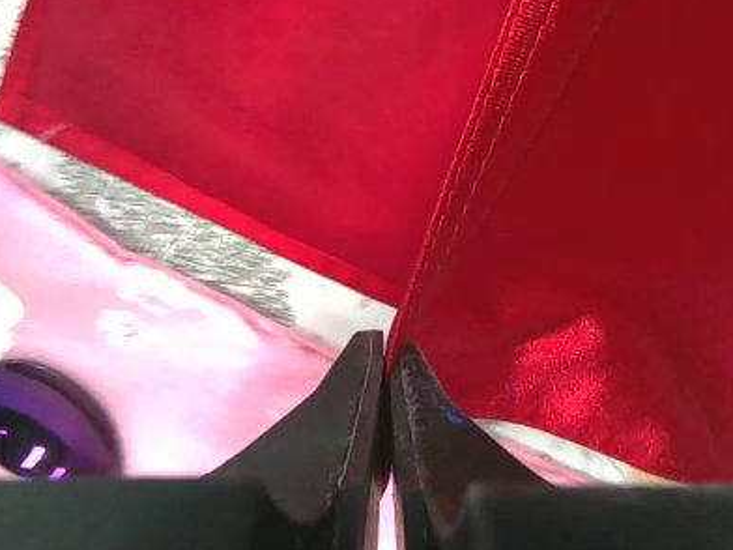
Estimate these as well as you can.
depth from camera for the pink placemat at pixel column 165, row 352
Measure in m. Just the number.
0.236
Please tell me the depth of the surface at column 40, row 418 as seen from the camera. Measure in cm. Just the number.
23.6
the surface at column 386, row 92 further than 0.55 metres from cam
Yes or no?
No
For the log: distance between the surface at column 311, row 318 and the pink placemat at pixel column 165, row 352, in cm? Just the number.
4.8
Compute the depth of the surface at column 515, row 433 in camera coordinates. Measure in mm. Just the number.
235
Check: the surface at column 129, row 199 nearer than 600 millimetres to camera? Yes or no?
Yes
